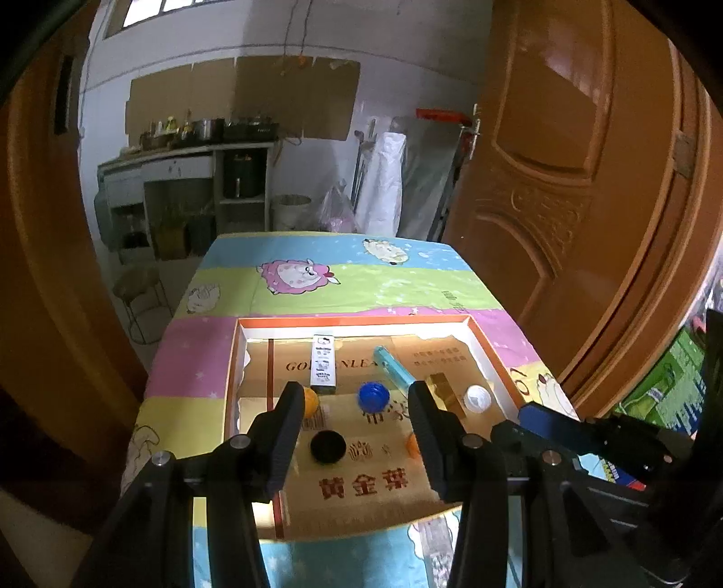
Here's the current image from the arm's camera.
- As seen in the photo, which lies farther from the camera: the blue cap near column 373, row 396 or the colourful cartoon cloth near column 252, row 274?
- That would be the colourful cartoon cloth.
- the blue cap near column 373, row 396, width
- Somewhere near 0.031 metres.
